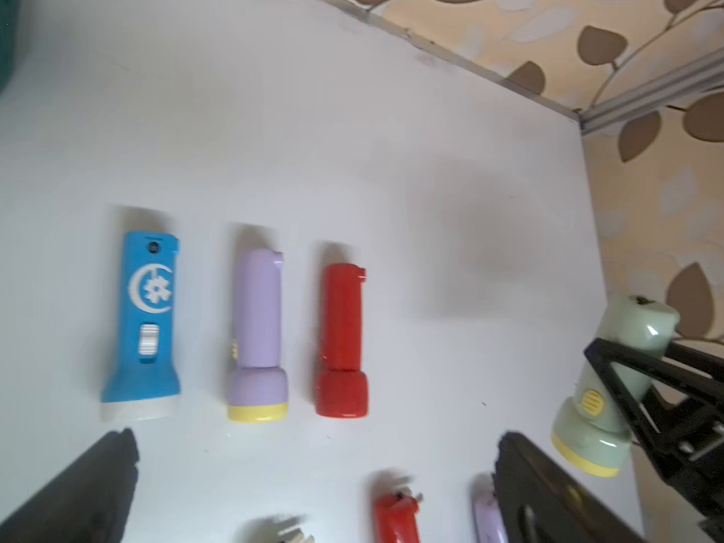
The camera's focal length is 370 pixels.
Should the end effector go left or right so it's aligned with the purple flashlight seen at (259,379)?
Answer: Left for the purple flashlight seen at (259,379).
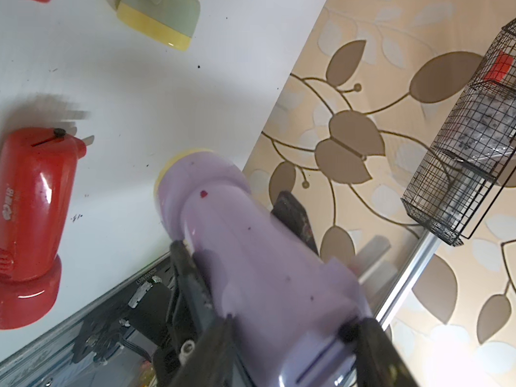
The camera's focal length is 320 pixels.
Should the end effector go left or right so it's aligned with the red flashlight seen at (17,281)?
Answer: Left for the red flashlight seen at (17,281).
